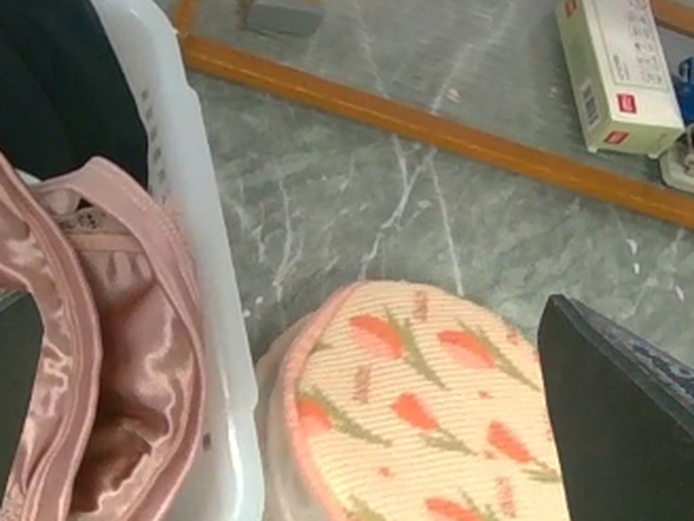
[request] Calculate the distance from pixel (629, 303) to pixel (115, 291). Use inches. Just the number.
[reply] 13.1
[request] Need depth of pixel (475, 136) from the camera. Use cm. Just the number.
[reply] 54.5
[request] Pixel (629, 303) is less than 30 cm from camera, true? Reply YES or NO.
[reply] NO
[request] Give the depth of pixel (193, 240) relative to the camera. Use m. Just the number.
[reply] 0.359
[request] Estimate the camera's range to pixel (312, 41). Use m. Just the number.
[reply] 0.556
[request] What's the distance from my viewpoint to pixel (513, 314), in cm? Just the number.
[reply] 52.6
